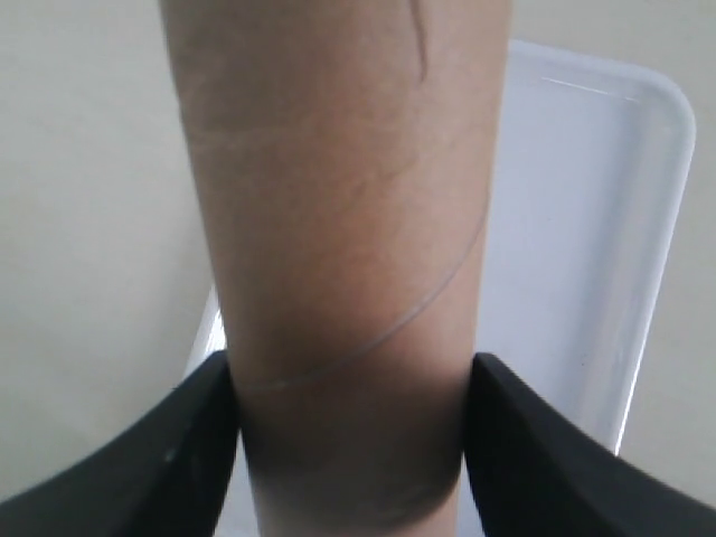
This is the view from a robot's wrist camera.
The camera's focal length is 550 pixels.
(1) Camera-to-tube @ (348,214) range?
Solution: Its depth is about 3.1 inches.
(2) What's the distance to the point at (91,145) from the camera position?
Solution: Roughly 11.8 inches from the viewpoint.
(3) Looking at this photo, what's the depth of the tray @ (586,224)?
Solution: 10.1 inches.
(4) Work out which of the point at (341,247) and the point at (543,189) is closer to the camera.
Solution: Pretty sure it's the point at (341,247).
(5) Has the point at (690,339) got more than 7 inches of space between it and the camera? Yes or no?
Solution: yes
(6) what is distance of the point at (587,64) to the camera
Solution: I'd estimate 10.4 inches.
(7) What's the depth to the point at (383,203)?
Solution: It's roughly 3.1 inches from the lens.
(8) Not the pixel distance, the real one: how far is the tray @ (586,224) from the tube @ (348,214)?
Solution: 8.2 inches or so.
